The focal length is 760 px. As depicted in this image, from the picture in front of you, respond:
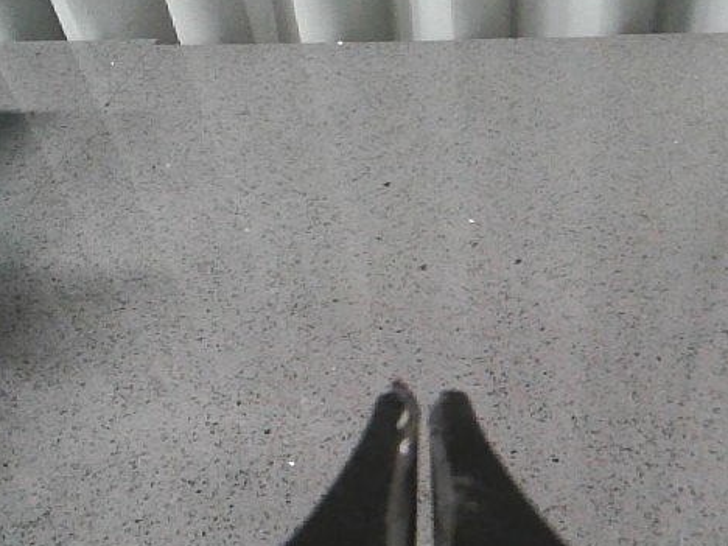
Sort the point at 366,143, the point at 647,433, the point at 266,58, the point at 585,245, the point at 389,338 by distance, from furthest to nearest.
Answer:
the point at 266,58, the point at 366,143, the point at 585,245, the point at 389,338, the point at 647,433

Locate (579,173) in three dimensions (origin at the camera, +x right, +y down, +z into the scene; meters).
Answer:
(0.150, -0.069, 0.520)

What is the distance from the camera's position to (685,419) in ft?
1.228

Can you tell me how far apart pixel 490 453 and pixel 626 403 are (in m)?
0.318

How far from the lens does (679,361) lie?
39.8 cm

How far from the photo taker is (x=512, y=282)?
0.457 m

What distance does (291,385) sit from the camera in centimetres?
42.7

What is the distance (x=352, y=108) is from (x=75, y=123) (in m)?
0.235

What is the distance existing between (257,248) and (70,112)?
0.877ft

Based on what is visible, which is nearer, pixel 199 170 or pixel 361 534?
pixel 361 534

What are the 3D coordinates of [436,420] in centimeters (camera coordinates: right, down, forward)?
(1.0, 2.0, 10.4)

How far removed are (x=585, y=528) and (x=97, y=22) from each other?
2.162ft

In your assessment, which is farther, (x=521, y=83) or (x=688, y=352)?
(x=521, y=83)

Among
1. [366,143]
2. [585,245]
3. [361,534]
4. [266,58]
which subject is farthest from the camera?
[266,58]

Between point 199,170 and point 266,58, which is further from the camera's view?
point 266,58

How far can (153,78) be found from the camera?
0.697 meters

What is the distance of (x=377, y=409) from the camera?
108 millimetres

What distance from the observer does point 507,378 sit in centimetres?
40.8

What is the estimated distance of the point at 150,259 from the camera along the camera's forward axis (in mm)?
520

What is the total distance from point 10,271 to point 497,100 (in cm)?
37.4

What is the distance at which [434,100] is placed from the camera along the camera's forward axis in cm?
61.1

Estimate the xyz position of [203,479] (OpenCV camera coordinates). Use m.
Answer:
(-0.080, 0.103, 0.393)

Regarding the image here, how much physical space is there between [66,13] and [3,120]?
14.9 cm
